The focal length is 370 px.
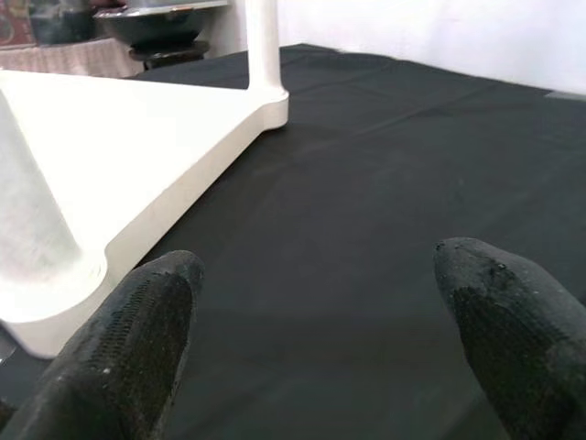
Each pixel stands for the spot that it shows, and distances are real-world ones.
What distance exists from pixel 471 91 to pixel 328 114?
254 mm

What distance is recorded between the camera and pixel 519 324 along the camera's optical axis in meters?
0.067

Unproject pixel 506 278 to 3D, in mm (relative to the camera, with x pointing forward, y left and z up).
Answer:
(73, -41, -11)

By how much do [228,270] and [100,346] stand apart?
0.659ft

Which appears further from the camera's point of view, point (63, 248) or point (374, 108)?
point (374, 108)

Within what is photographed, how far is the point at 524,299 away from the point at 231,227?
254 mm

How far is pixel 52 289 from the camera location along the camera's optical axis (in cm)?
19.8

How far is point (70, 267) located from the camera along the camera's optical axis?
0.203 metres

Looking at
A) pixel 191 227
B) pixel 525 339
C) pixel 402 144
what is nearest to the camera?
pixel 525 339

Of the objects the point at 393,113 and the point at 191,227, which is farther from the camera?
the point at 393,113

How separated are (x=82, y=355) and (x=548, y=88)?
71.6 cm

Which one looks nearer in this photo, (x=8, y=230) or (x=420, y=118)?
(x=8, y=230)

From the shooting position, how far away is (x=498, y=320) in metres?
0.073

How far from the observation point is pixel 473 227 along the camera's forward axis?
298 millimetres

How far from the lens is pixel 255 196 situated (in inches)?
13.60

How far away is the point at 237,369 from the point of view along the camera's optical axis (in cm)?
19.7

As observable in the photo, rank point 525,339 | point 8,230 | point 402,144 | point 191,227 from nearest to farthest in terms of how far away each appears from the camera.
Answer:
1. point 525,339
2. point 8,230
3. point 191,227
4. point 402,144

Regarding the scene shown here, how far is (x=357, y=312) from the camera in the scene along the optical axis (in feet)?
0.749

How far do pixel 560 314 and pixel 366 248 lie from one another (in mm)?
217

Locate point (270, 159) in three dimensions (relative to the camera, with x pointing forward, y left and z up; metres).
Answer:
(0.409, 0.030, 0.067)

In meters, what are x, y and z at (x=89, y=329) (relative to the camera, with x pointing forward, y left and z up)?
(0.065, 0.037, -0.019)

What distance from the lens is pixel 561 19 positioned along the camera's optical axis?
1.794 feet

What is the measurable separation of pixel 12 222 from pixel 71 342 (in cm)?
14.4
